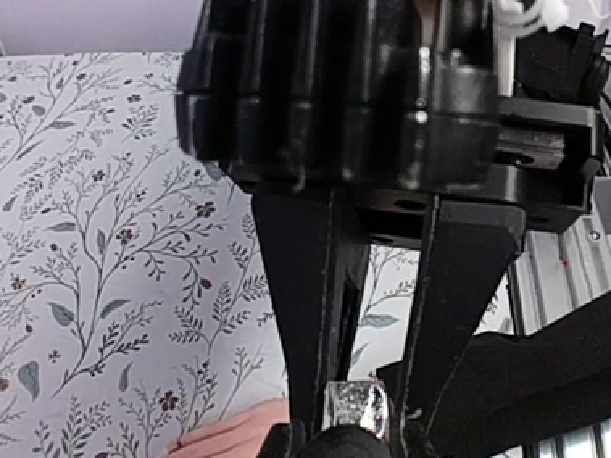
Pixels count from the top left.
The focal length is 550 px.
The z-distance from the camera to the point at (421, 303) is 12 centimetres.
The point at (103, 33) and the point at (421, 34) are 76 centimetres apart.
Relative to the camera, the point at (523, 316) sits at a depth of 39 centimetres.
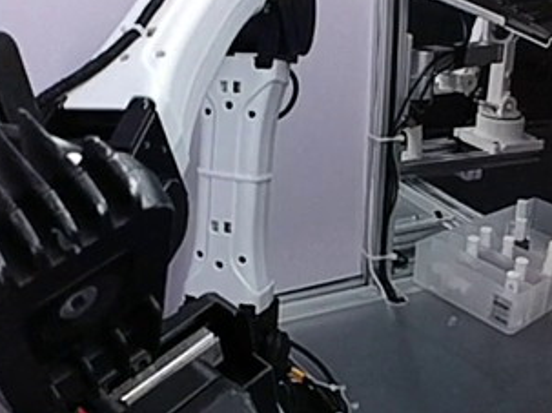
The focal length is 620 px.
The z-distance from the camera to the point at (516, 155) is 126 centimetres.
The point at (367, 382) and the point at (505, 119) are 85 centimetres apart.
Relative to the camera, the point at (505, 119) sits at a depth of 127 centimetres.
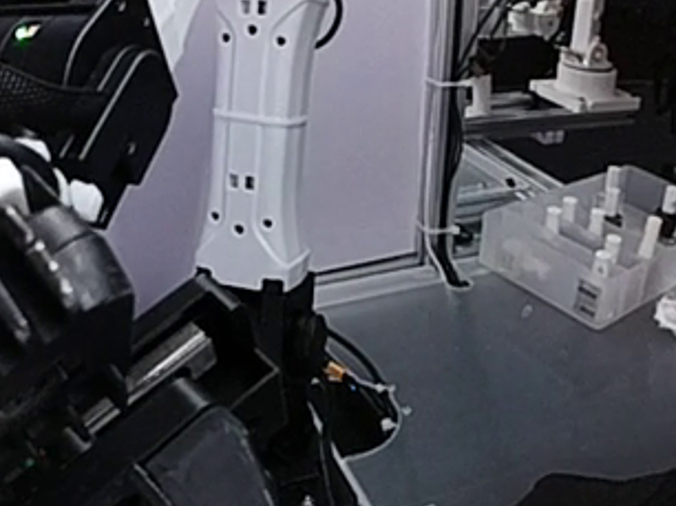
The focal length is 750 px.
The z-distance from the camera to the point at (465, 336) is 68 centimetres.
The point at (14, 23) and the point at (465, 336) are 54 centimetres apart.
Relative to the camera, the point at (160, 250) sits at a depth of 69 centimetres.
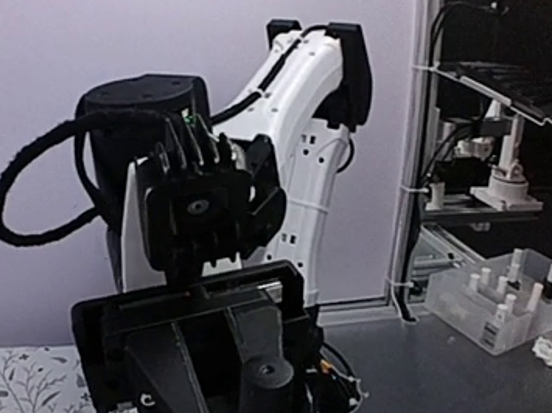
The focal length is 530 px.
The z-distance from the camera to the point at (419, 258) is 103 centimetres.
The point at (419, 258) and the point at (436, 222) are 26 centimetres apart.
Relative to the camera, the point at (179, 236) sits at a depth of 17 centimetres.
